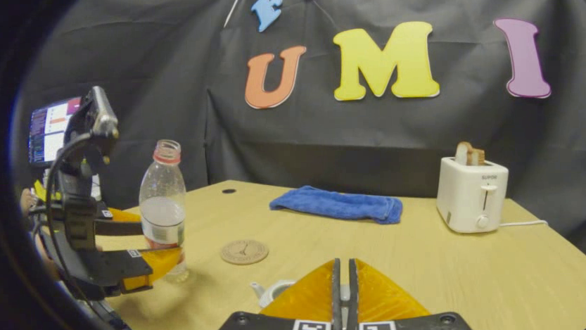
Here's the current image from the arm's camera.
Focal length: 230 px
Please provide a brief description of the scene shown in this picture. The picture shows gripper fingers above a light wooden table that holds a bottle, a round coaster, a blue cloth and a white toaster with bread in it, in front of a black fabric backdrop with colourful letters, while another gripper device is visible at the left.
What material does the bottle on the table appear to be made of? Clear plastic
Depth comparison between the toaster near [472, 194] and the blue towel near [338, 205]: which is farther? the blue towel
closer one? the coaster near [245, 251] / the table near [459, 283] the table
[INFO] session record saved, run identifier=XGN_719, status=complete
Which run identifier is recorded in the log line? The recorded run identifier is XGN_719.
